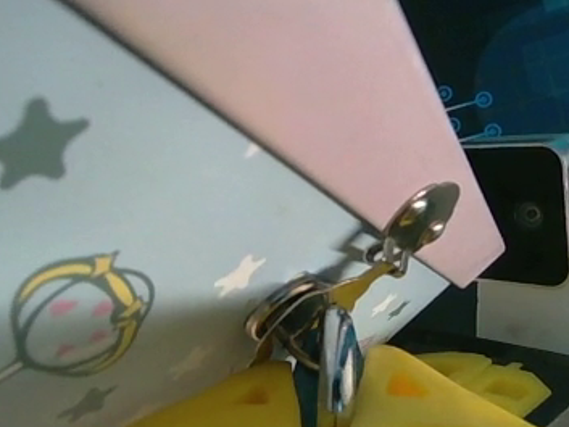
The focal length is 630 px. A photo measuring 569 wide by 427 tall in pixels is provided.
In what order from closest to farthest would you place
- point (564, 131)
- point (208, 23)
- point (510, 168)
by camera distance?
point (208, 23) < point (510, 168) < point (564, 131)

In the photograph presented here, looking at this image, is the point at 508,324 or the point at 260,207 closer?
the point at 260,207

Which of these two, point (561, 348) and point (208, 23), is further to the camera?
point (561, 348)

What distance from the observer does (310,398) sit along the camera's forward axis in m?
0.080

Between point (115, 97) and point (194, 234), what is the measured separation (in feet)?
0.064

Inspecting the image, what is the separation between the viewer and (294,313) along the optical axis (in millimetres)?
84

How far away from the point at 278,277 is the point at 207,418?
18 mm

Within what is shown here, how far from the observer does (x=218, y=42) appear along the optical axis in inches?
1.82

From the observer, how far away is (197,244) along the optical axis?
62mm

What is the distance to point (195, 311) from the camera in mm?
71

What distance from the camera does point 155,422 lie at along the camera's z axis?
0.243 ft

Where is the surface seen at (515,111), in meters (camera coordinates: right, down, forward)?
(0.241, -0.106, 0.639)

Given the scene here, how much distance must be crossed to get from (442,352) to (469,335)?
0.017 meters

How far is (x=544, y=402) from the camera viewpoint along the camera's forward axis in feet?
0.454

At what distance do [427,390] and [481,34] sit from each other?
0.649 metres

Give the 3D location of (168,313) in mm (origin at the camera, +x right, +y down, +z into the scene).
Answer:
(-12, 10, 68)

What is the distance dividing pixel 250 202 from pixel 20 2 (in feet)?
0.102

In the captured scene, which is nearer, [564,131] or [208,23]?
[208,23]

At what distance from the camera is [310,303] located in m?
0.086

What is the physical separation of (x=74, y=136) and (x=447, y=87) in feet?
2.183

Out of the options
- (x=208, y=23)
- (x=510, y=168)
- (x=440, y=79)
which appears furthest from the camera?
(x=440, y=79)

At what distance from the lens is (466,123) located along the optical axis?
2.155 ft

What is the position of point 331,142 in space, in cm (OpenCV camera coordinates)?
(0.5, -0.7, 6.4)
